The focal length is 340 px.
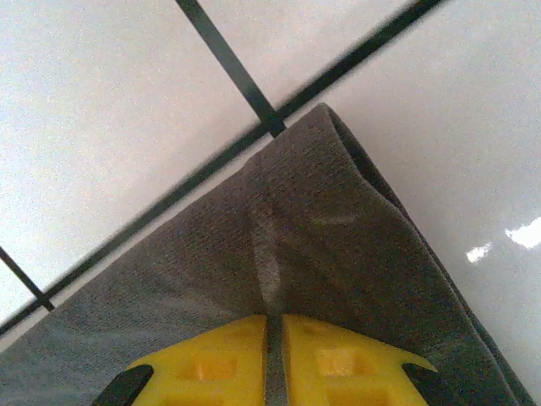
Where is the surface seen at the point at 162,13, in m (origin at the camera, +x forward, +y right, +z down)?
(0.074, -0.024, -0.043)

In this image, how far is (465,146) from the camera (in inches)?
2.75

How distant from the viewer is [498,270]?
0.08 metres

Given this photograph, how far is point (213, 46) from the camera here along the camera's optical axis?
0.07 meters

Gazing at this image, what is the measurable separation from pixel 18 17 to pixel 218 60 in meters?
0.05

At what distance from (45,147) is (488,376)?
0.13 meters

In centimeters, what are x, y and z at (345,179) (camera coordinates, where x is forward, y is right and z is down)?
(7.4, 1.7, -0.6)

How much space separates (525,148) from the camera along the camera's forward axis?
0.221 ft

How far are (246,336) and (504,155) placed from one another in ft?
0.22

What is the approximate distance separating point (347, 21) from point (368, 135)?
0.02m

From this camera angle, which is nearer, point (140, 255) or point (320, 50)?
point (320, 50)

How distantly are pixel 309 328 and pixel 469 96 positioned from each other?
0.06 metres

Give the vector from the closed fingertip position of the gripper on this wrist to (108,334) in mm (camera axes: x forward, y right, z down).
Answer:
(6, -50, 4)

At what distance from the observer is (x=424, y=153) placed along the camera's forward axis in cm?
7.2

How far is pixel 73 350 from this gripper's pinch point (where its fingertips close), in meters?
0.07

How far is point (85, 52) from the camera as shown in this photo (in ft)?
0.27

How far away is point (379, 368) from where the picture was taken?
62 millimetres

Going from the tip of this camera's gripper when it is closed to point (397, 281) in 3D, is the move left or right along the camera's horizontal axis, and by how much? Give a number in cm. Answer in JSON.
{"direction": "right", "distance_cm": 2.8}

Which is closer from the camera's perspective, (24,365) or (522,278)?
(522,278)

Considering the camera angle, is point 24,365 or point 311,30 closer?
point 311,30

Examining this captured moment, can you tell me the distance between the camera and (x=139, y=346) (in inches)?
3.91

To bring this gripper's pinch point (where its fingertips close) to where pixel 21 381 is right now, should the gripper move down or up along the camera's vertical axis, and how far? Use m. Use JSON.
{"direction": "down", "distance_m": 0.024}

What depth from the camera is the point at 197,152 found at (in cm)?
8.3

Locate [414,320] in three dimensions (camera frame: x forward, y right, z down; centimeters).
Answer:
(8.0, 3.5, 2.8)

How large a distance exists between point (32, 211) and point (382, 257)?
4.04 inches
